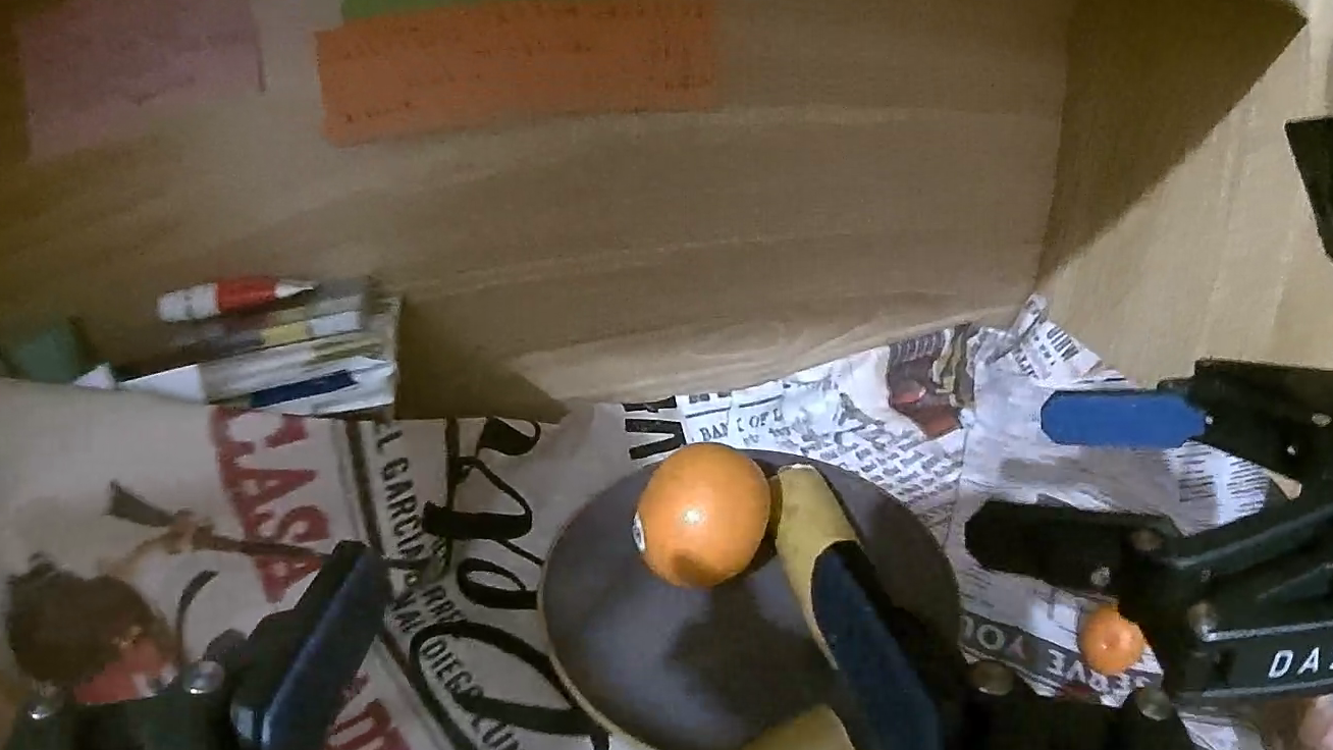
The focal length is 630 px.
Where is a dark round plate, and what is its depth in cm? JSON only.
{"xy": [691, 674], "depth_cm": 24.4}
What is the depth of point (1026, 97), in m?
0.354
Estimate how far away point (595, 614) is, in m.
0.269
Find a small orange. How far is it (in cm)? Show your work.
Pixel: (702, 507)
Edge pixels: (672, 583), (732, 448)
Apparent size = √((732 - 672)² + (583 - 448)²) = 148 px
Real size ≈ 6.5 cm
Depth = focal length · real size / apparent size = 630 · 6.5 / 148 = 27.7 cm
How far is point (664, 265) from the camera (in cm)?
35.9
